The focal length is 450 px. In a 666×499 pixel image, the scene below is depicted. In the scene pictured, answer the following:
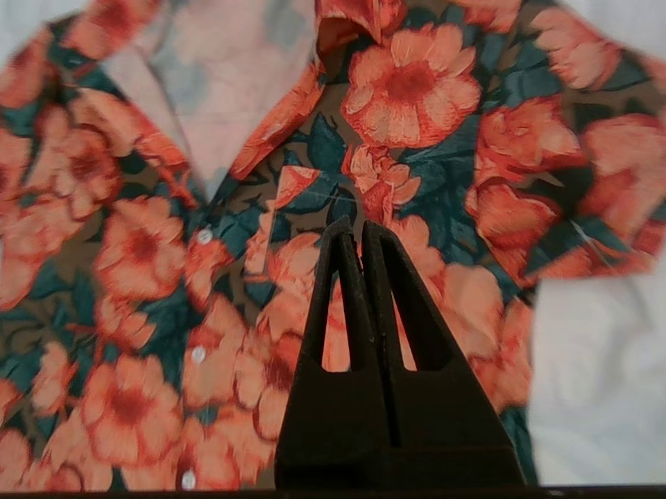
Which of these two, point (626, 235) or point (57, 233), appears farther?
point (57, 233)

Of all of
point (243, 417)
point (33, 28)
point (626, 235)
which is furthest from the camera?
point (33, 28)

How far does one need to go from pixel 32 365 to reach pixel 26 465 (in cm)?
9.4

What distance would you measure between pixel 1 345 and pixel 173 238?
21.4cm

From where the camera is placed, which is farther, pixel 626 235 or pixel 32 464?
pixel 32 464

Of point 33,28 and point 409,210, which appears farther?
point 33,28

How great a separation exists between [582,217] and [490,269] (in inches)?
2.54

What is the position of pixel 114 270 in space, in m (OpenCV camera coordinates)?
(-0.199, 0.019, 0.403)

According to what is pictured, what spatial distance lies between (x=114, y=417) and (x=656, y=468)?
41.1 centimetres

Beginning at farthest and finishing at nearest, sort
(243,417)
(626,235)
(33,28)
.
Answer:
1. (33,28)
2. (243,417)
3. (626,235)

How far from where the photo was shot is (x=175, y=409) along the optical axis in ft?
1.241

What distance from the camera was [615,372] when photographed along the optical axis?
0.287m

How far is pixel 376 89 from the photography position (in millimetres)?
341

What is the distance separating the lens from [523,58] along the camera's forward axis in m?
0.303

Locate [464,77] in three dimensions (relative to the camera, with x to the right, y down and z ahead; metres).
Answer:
(0.093, -0.122, 0.318)

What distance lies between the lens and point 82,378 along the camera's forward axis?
406mm

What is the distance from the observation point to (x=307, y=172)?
360mm

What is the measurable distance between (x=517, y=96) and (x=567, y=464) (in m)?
0.247

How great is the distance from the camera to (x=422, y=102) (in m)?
0.329

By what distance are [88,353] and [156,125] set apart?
218 millimetres

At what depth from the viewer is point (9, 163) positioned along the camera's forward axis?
0.455m

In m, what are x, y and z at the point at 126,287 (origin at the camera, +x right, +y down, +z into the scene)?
(-0.185, 0.034, 0.397)

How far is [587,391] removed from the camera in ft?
0.958
